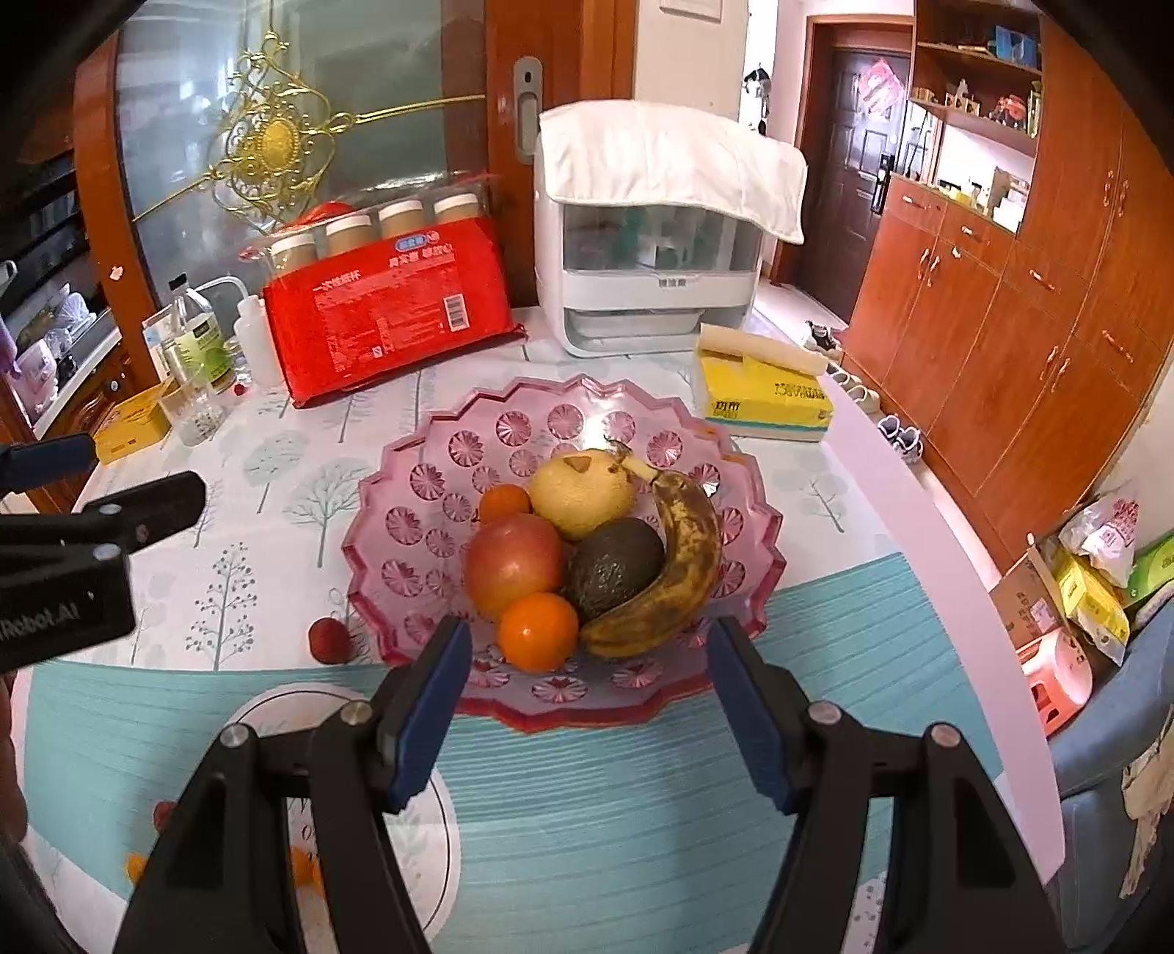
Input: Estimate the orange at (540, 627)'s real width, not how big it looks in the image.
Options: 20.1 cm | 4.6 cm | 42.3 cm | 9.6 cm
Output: 4.6 cm
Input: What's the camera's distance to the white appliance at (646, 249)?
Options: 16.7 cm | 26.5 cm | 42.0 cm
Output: 42.0 cm
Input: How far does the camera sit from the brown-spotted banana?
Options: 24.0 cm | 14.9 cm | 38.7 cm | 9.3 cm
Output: 24.0 cm
